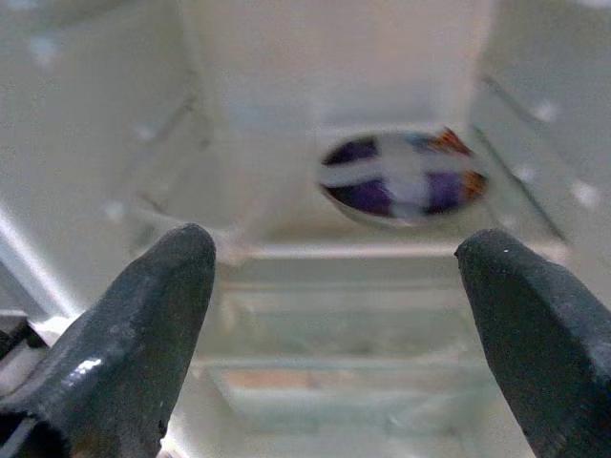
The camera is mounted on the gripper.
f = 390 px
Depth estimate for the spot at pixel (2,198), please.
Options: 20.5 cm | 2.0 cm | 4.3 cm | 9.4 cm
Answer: 20.5 cm
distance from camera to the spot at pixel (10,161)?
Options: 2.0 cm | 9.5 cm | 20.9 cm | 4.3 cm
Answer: 20.9 cm
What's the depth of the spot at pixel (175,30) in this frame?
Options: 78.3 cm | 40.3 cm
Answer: 40.3 cm
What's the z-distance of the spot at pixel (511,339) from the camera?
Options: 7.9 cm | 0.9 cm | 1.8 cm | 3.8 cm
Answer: 7.9 cm
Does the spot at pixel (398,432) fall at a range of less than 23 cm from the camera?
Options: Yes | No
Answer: No
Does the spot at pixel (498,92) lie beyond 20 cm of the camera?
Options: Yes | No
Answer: Yes
